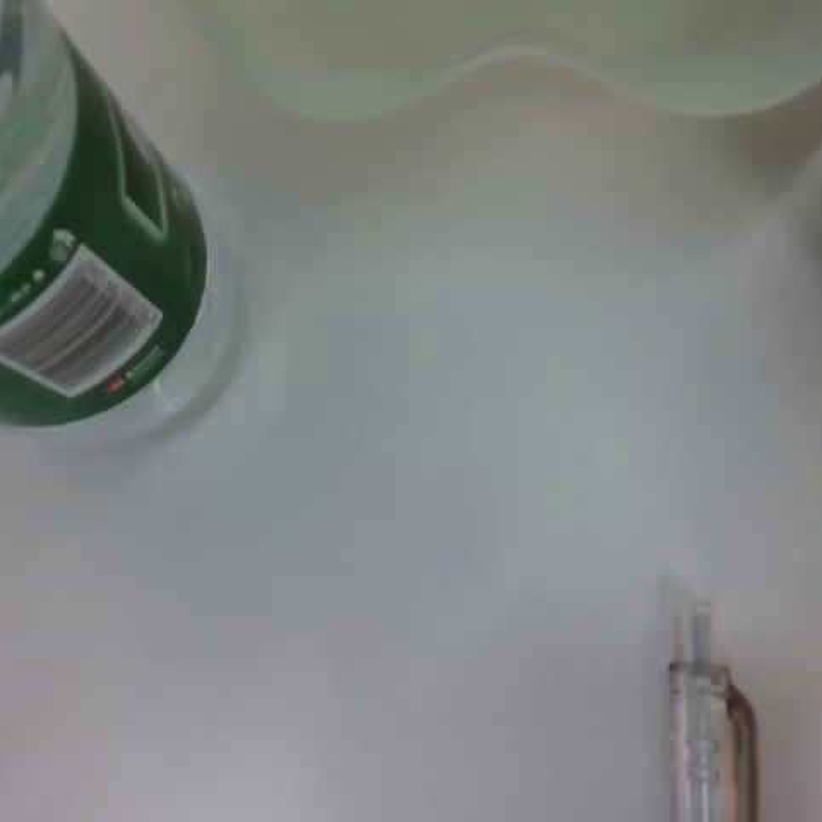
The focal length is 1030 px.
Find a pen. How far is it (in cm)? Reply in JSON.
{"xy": [706, 720], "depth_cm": 18.5}
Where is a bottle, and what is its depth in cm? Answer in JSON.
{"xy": [35, 223], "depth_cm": 13.8}
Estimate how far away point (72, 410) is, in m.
0.179
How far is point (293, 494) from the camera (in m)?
0.209
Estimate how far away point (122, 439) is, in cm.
21.1
